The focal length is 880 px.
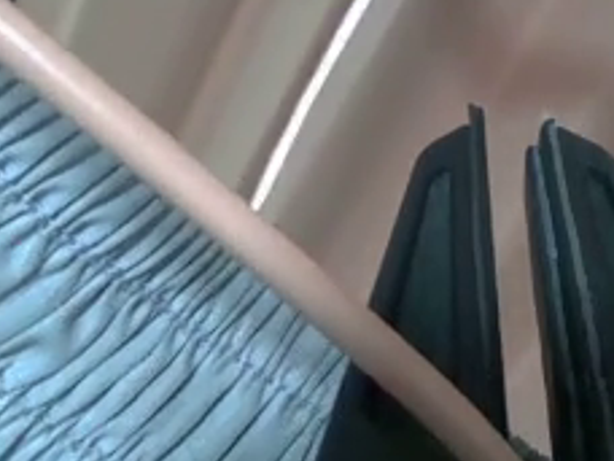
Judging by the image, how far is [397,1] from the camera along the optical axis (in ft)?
2.003

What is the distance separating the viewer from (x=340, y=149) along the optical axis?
694 mm

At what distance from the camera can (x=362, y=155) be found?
687mm

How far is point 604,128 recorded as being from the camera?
23.03 inches

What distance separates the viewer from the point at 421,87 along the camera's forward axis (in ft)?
2.083

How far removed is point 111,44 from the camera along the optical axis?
0.741 meters

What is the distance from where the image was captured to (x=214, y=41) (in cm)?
69.7

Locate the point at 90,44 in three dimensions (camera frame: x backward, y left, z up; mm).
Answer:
(-751, 174, 153)

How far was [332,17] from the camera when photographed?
2.102 ft

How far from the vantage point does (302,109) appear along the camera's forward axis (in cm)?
69.3
